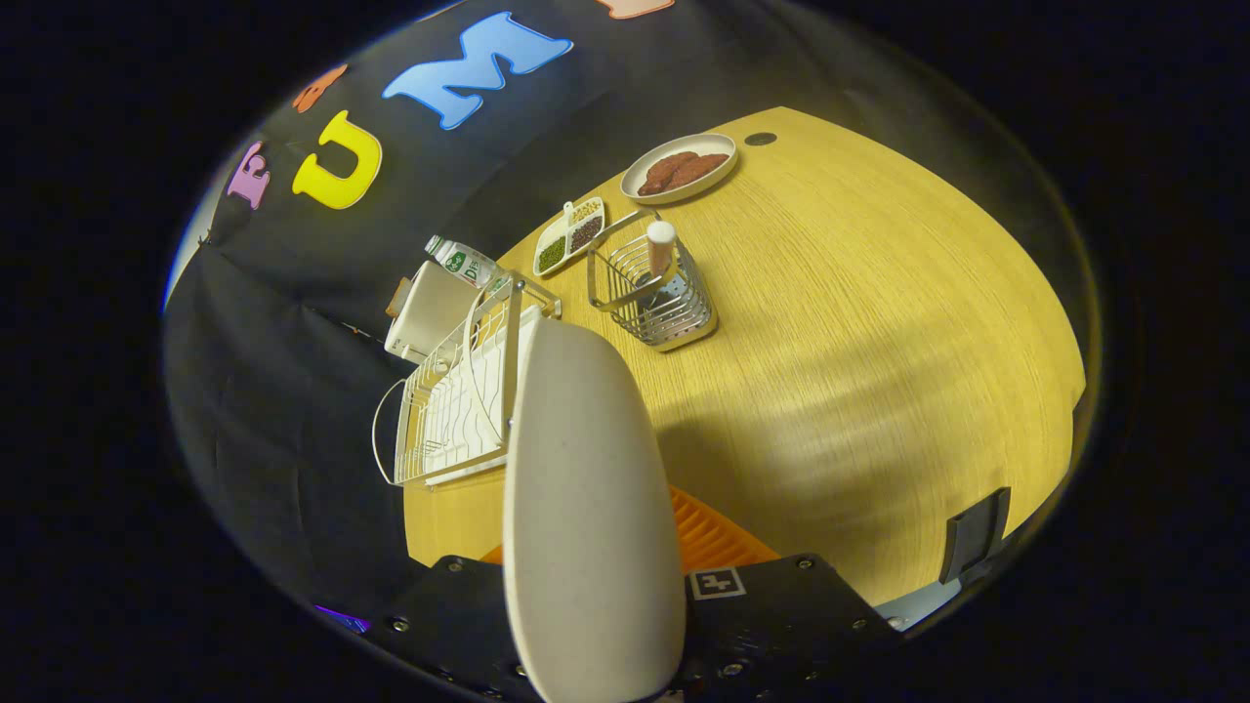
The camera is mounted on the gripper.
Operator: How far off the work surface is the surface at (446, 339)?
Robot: 7.2 centimetres
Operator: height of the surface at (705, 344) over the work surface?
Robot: 0.0 centimetres
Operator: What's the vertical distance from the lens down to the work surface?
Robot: 23.4 centimetres
